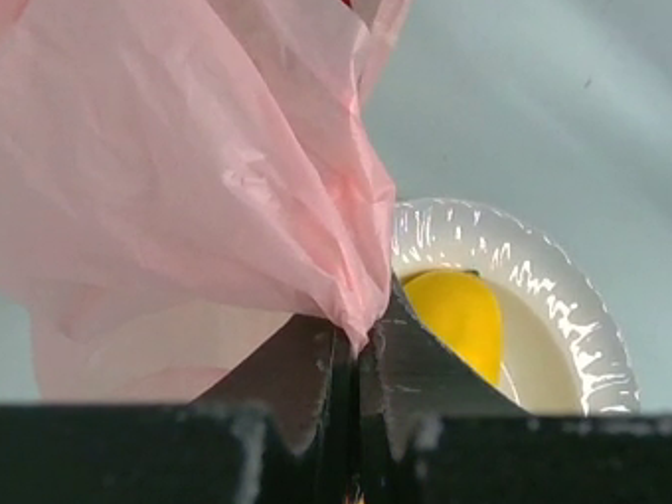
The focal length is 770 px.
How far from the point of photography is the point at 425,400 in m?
0.084

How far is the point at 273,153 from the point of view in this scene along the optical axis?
0.384ft

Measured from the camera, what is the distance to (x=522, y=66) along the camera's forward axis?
426mm

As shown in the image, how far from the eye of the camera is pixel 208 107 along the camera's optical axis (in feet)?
0.388

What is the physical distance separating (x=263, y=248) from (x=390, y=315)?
0.069ft

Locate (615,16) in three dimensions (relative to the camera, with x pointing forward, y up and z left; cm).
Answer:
(46.0, 14.5, -17.3)

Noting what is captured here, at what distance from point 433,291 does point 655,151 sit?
210 mm

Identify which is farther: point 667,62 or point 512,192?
point 667,62

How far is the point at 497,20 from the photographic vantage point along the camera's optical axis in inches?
16.67

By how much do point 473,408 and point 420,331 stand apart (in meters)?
0.028

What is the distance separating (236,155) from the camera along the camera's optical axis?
0.117 m

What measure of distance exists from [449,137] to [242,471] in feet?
1.238

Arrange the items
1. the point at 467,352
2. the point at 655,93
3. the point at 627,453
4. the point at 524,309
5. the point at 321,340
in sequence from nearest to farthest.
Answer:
the point at 627,453 < the point at 321,340 < the point at 467,352 < the point at 524,309 < the point at 655,93

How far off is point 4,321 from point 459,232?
0.643 ft

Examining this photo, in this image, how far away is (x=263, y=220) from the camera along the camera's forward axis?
11.3 centimetres

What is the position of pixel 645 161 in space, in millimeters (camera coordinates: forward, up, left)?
(452, 54, -185)

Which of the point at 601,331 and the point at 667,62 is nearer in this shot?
the point at 601,331

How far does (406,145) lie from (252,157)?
0.280 m

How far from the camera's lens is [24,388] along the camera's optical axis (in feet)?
1.005

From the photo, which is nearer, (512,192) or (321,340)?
(321,340)

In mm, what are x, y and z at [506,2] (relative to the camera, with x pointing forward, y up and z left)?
(428, 142, -98)

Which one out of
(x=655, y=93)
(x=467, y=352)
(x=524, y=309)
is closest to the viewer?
(x=467, y=352)

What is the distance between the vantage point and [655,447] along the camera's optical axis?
0.034m
